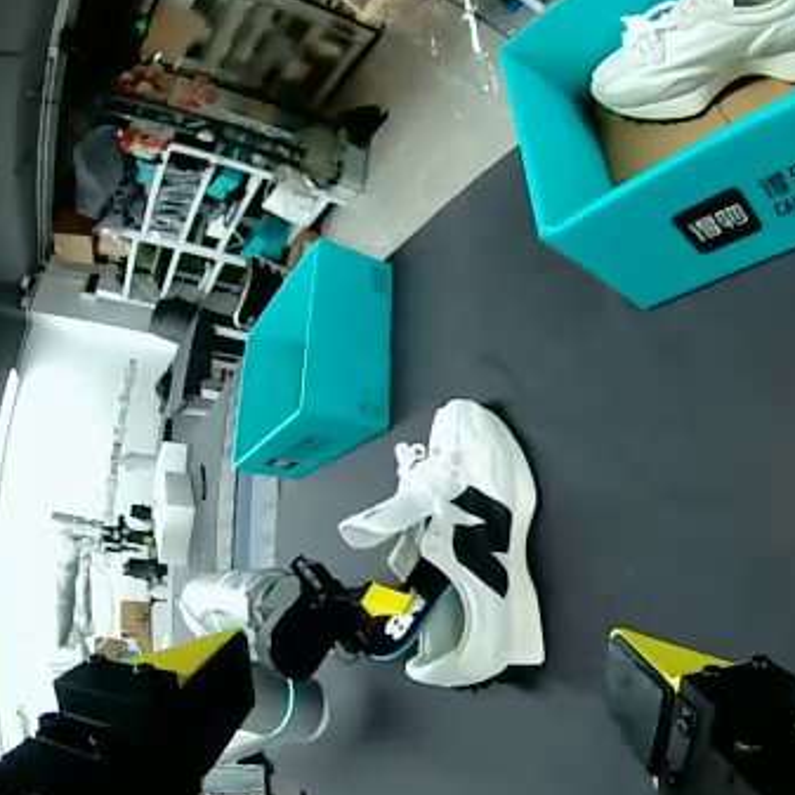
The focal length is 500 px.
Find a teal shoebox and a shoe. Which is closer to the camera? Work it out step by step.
Teal shoebox: pixel (741, 208), depth: about 25.3 cm
Shoe: pixel (465, 484), depth: about 46.1 cm
Depths: 25.3 < 46.1
Closer: teal shoebox
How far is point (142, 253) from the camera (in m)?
3.95
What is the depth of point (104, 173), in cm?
242.7
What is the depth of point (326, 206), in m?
3.55
